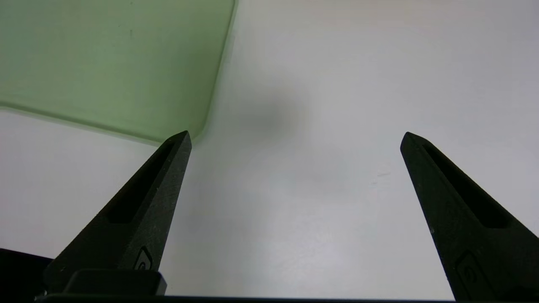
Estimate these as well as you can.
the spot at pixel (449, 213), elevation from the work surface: 9 in.
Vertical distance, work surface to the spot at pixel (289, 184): 0 in.
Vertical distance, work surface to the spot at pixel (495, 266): 9 in.
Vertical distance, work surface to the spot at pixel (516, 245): 9 in.
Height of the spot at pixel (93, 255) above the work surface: 9 in.
